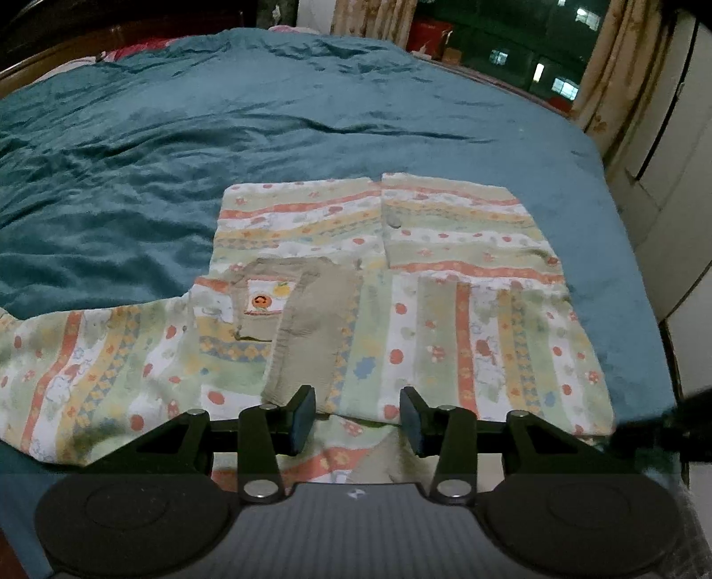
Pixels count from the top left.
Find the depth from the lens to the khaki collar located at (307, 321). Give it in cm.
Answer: 19.5 cm
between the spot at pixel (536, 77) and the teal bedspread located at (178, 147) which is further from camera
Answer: The spot at pixel (536, 77)
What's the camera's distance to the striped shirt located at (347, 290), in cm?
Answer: 21.0 cm
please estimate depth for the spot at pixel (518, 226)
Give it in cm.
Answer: 31.0 cm
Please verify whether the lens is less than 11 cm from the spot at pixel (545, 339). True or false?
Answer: False
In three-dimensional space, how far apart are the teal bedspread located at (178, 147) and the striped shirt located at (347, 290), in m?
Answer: 0.372 m
